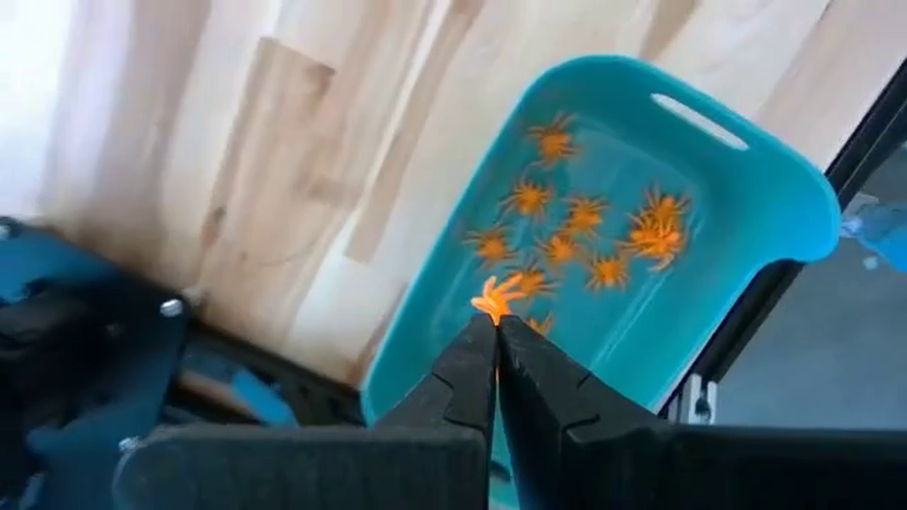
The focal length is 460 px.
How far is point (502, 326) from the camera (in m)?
0.096
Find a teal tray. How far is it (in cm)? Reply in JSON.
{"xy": [656, 136], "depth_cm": 23.4}
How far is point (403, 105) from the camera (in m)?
0.257
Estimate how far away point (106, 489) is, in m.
0.311
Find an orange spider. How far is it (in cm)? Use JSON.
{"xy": [489, 240], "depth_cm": 27.0}
